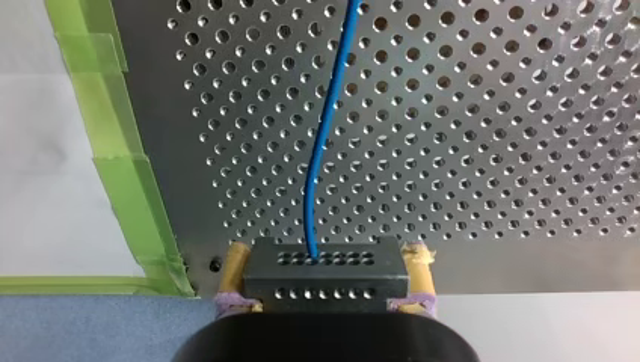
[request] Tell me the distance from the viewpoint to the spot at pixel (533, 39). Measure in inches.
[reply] 11.0 in
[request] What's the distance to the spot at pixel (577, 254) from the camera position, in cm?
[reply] 37.1 cm
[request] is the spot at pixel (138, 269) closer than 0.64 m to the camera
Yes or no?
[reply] yes
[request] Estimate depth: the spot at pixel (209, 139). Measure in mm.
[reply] 332 mm
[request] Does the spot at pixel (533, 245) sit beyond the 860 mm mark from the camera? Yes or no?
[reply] no
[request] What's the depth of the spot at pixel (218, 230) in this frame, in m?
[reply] 0.380 m
